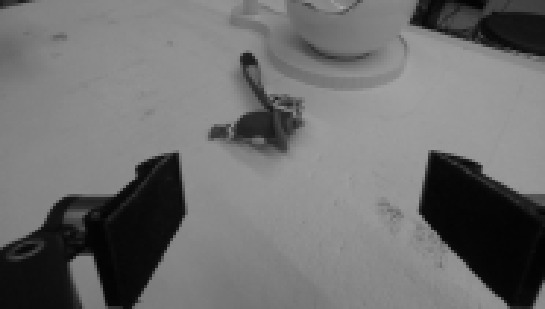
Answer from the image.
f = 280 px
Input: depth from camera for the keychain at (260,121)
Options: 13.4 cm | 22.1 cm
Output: 22.1 cm
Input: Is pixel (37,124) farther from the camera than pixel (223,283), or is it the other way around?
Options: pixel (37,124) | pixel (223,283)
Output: pixel (37,124)
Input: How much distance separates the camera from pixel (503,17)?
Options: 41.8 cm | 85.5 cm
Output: 85.5 cm
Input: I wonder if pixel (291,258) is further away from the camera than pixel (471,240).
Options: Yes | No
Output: Yes
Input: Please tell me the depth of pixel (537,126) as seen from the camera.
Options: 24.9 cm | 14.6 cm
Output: 24.9 cm
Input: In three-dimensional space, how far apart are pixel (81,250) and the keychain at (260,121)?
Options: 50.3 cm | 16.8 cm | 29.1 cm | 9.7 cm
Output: 16.8 cm
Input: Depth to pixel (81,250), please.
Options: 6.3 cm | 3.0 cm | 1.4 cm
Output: 6.3 cm
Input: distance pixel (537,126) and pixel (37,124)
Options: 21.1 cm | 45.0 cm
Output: 45.0 cm
